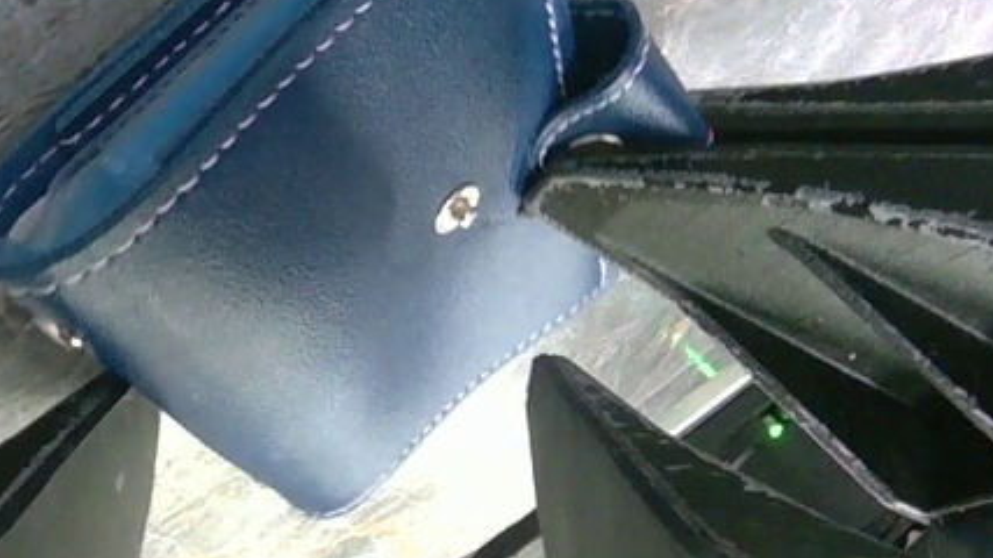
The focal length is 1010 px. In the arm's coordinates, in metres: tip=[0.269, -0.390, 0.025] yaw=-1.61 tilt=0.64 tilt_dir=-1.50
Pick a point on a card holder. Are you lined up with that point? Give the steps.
Card holder: at (249, 219)
Spot straight below the gripper: (333, 367)
Error right in the picture: about -0.011 m
Error up in the picture: about 0.037 m
Picture right, in the arm's axes = (cos(yaw), sin(yaw)) = (cos(-1.61), sin(-1.61)) = (-0.039, -0.999)
Picture up, in the arm's axes = (-sin(yaw), cos(yaw)) = (0.999, -0.039)
Move = error right * picture right + error up * picture up = -0.011 * (-0.039, -0.999) + 0.037 * (0.999, -0.039) = (0.037, 0.010) m
Goal = tip + move = (0.269, -0.390) + (0.037, 0.010) = (0.306, -0.380) m
Distance to move = sqrt(0.037^2 + 0.010^2) = 0.038 m
Lined up (within 0.02 m)? 0.038 >= 0.02, so no
